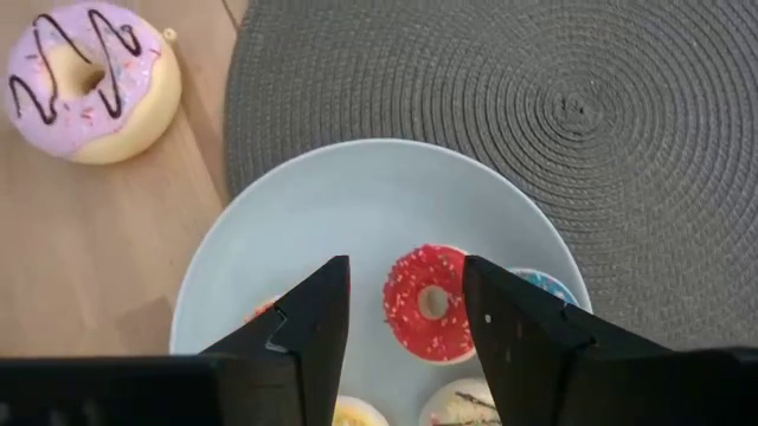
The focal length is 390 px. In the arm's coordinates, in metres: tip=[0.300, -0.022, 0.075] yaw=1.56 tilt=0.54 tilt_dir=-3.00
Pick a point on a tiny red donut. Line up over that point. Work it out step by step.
Tiny red donut: at (428, 301)
Spot straight below the gripper: (413, 279)
Offset right in the picture ≈ 0.006 m
Offset up in the picture ≈ -0.008 m
Picture right, in the arm's axes = (cos(yaw), sin(yaw)) = (cos(1.56), sin(1.56)) = (0.011, 1.000)
Picture up, in the arm's axes = (-sin(yaw), cos(yaw)) = (-1.000, 0.011)
Move = offset right × picture right + offset up × picture up = 0.006 × (0.011, 1.000) + (-0.008) × (-1.000, 0.011) = (0.008, 0.006) m
Goal = tip + move = (0.300, -0.022) + (0.008, 0.006) = (0.308, -0.016) m
Length of the move = √(0.008² + 0.006²) = 0.010 m
Lined up to begin with (within 0.02 m)? 0.010 < 0.02, so yes
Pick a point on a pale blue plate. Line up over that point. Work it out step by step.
Pale blue plate: at (355, 202)
Spot straight below the gripper: (413, 279)
Offset right in the picture ≈ -0.028 m
Offset up in the picture ≈ 0.039 m
Picture right, in the arm's axes = (cos(yaw), sin(yaw)) = (cos(1.56), sin(1.56)) = (0.011, 1.000)
Picture up, in the arm's axes = (-sin(yaw), cos(yaw)) = (-1.000, 0.011)
Move = offset right × picture right + offset up × picture up = -0.028 × (0.011, 1.000) + 0.039 × (-1.000, 0.011) = (-0.039, -0.028) m
Goal = tip + move = (0.300, -0.022) + (-0.039, -0.028) = (0.261, -0.050) m
Length of the move = √((-0.039)² + (-0.028)²) = 0.048 m
Lined up to begin with (within 0.02 m)? 0.048 ≥ 0.02, so no
